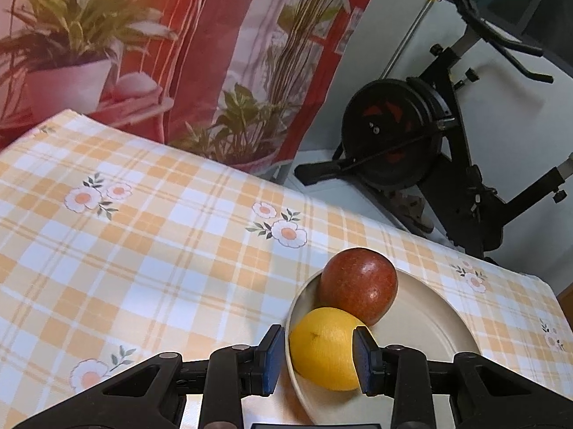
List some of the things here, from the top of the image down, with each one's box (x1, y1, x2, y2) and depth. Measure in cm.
potted plant: [170, 84, 294, 172]; 75.3 cm
red apple: [318, 247, 398, 326]; 23.8 cm
yellow lemon: [289, 307, 364, 391]; 19.9 cm

